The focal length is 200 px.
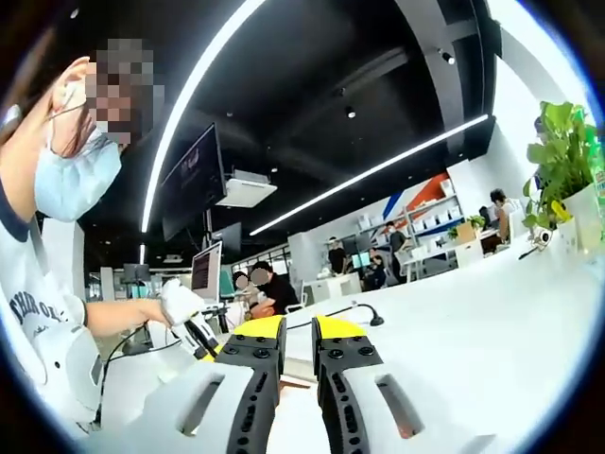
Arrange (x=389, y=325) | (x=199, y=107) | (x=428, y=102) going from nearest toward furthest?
(x=389, y=325) < (x=199, y=107) < (x=428, y=102)

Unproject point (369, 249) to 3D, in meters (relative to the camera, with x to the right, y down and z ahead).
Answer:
(1.523, 0.492, 4.188)

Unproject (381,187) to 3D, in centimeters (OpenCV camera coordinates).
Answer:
(216.8, -103.6, 492.9)

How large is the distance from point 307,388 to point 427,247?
120.46 inches

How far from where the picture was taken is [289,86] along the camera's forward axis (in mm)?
2130

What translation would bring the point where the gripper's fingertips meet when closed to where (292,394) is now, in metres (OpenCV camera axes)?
(-0.021, 0.181, 0.079)

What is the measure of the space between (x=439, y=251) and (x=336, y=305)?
2.313m

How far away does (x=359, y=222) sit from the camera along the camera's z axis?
551.3 cm

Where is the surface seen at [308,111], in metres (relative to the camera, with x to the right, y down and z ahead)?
(0.129, -1.667, 2.539)

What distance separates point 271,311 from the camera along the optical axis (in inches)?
86.20

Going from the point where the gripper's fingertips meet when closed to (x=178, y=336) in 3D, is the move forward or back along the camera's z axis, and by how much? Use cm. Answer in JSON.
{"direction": "forward", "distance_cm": 16.1}

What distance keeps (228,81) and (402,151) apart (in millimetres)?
3311

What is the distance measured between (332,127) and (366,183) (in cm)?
211.7

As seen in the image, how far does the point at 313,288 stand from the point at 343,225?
8.896 ft

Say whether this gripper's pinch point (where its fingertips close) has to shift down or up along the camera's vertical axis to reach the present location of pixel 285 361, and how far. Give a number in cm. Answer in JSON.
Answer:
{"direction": "down", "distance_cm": 21.7}

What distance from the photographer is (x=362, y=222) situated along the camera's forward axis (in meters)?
5.471

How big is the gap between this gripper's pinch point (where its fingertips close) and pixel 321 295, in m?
3.530

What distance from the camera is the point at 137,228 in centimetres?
414.1

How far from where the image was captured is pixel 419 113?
2.616 metres

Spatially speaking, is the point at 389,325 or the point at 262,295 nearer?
the point at 389,325

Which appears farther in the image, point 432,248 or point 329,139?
point 329,139

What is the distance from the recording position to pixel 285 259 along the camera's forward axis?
610.4cm

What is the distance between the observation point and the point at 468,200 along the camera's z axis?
3440 mm

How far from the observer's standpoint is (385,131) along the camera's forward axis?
3.089m

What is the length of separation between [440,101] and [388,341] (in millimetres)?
3382

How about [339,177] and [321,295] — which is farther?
[339,177]

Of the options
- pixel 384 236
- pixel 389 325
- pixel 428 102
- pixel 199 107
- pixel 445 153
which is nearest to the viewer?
pixel 389 325
